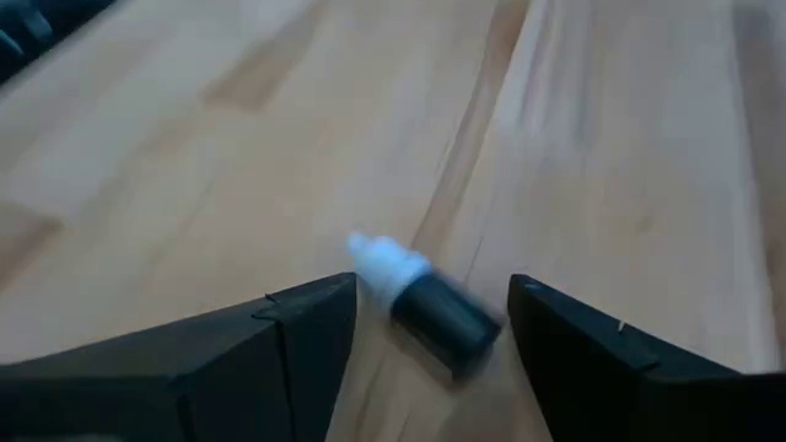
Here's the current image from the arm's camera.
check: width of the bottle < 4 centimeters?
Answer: yes
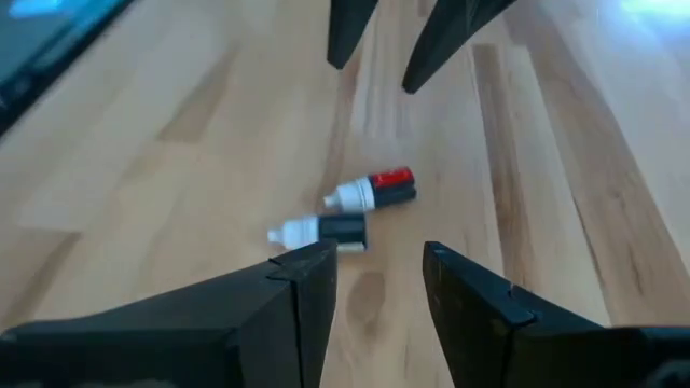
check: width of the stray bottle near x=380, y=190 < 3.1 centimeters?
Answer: yes
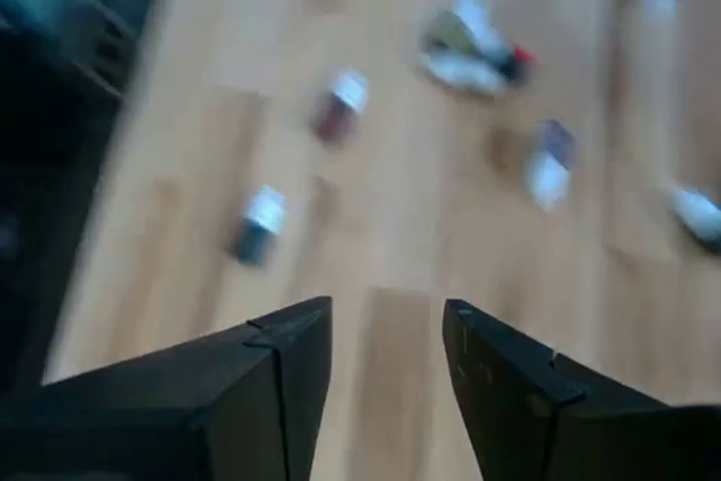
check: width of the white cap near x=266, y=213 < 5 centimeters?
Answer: yes
